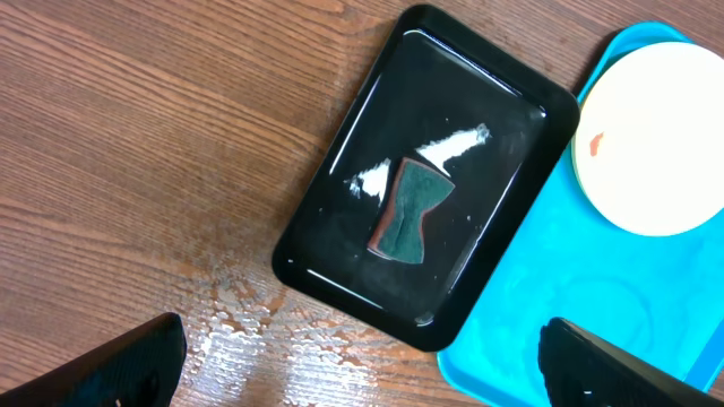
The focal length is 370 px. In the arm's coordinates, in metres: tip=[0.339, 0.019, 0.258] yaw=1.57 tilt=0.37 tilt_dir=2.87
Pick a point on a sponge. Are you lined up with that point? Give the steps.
Sponge: at (421, 187)
Where the gripper would land: (334, 212)
Error right in the image ≈ 0.085 m
Error up in the image ≈ 0.025 m
Image right, in the arm's axes = (cos(yaw), sin(yaw)) = (cos(1.57), sin(1.57)) = (0.001, 1.000)
Image up, in the arm's axes = (-sin(yaw), cos(yaw)) = (-1.000, 0.001)
Move = error right × image right + error up × image up = 0.085 × (0.001, 1.000) + 0.025 × (-1.000, 0.001) = (-0.025, 0.085) m
Target = tip + move = (0.339, 0.019) + (-0.025, 0.085) = (0.314, 0.104) m
Length of the move = √((-0.025)² + 0.085²) = 0.089 m
Lined up (within 0.02 m)? 0.089 ≥ 0.02, so no
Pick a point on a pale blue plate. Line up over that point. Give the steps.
Pale blue plate: at (635, 286)
Where the gripper would land: (334, 212)
Error right in the image ≈ 0.326 m
Error up in the image ≈ -0.082 m
Image right, in the arm's axes = (cos(yaw), sin(yaw)) = (cos(1.57), sin(1.57)) = (0.001, 1.000)
Image up, in the arm's axes = (-sin(yaw), cos(yaw)) = (-1.000, 0.001)
Move = error right × image right + error up × image up = 0.326 × (0.001, 1.000) + (-0.082) × (-1.000, 0.001) = (0.082, 0.326) m
Target = tip + move = (0.339, 0.019) + (0.082, 0.326) = (0.421, 0.345) m
Length of the move = √(0.082² + 0.326²) = 0.336 m
Lined up before moving (within 0.02 m)? 0.336 ≥ 0.02, so no
